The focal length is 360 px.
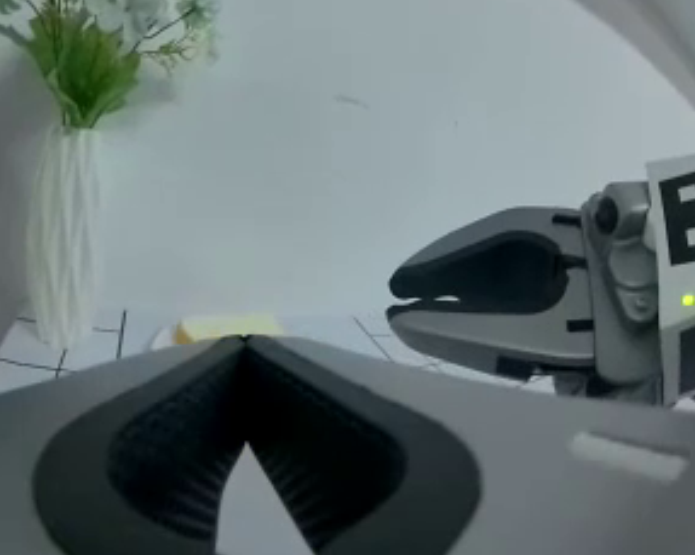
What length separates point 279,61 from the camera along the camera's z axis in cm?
33.6

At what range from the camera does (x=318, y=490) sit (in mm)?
93

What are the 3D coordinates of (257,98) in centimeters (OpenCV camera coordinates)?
(-9.0, -18.7, 34.3)

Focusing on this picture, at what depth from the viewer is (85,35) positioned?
0.16 metres

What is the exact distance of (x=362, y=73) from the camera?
0.39 metres

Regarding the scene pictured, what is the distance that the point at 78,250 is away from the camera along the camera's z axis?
255 millimetres

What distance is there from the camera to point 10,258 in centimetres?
28.8

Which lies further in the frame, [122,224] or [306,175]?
[306,175]

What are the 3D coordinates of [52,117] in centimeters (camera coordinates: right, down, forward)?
(-28.0, -14.0, 25.1)

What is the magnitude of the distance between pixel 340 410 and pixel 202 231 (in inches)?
13.64

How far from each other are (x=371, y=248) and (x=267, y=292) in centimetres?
15.0

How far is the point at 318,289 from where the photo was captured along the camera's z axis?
48.9 cm

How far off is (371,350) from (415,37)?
1.287 feet

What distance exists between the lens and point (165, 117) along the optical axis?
1.008 feet

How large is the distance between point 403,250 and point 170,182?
32.8 centimetres

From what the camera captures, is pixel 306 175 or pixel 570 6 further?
pixel 570 6

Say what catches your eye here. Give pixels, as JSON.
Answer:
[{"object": "bread", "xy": [226, 328]}]
